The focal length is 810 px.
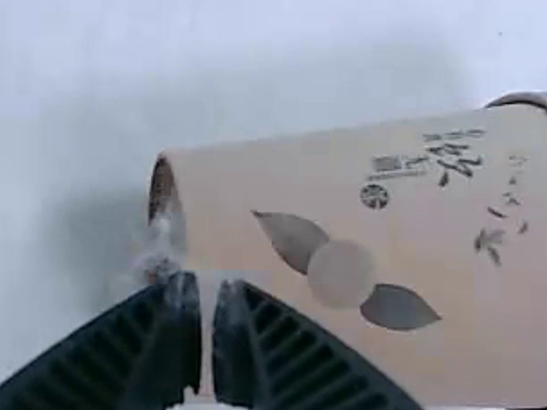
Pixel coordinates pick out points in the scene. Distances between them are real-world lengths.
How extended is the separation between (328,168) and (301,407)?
0.070 metres

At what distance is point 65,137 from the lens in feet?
0.642

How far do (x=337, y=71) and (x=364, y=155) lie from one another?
6.4cm

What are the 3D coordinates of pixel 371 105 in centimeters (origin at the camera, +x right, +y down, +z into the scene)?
(2.8, -2.8, 23.3)

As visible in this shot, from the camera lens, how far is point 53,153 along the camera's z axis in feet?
0.637

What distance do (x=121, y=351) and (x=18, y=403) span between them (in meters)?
0.018

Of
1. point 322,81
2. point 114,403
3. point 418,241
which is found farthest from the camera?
point 322,81

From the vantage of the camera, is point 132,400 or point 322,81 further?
point 322,81

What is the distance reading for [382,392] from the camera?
105 millimetres

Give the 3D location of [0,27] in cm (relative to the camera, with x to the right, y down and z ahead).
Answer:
(-6.5, -4.2, 19.0)

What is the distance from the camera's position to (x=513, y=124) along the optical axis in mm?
180

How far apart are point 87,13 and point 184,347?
10.5 cm

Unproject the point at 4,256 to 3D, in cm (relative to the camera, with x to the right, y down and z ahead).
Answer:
(-6.3, 1.2, 18.9)

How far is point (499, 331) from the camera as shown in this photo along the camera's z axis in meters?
0.168

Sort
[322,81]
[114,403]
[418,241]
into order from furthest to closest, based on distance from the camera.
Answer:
[322,81]
[418,241]
[114,403]

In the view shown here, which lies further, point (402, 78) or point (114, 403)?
point (402, 78)

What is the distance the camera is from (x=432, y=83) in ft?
0.796

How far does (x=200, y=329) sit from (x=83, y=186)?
3.04 inches

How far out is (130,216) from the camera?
202 millimetres

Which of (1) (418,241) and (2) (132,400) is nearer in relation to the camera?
(2) (132,400)

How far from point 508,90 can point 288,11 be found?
0.247 ft

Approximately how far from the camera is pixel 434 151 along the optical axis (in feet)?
0.566

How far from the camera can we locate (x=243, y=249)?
0.150 meters
